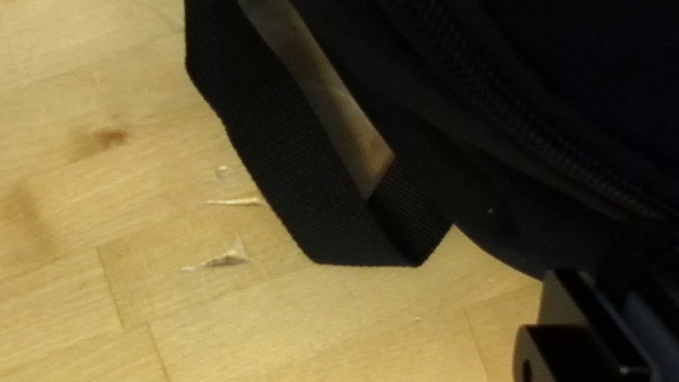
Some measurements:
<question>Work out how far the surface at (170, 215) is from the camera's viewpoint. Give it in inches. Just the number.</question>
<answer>9.3</answer>
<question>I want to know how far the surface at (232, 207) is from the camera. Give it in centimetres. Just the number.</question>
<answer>23.6</answer>
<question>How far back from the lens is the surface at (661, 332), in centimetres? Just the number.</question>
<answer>13.3</answer>
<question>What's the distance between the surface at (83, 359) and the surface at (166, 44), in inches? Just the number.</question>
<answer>4.1</answer>
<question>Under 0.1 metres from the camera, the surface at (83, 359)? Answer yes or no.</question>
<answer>No.</answer>
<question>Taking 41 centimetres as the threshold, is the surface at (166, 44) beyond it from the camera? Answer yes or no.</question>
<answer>No.</answer>
